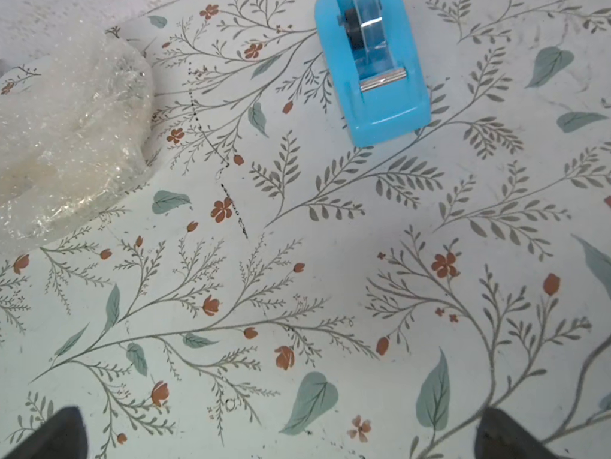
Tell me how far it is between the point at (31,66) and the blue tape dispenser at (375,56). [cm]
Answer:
37.8 cm
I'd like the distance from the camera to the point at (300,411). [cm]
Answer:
21.3 cm
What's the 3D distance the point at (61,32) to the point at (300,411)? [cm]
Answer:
45.3 cm
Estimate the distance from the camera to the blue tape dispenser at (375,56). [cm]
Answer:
24.6 cm
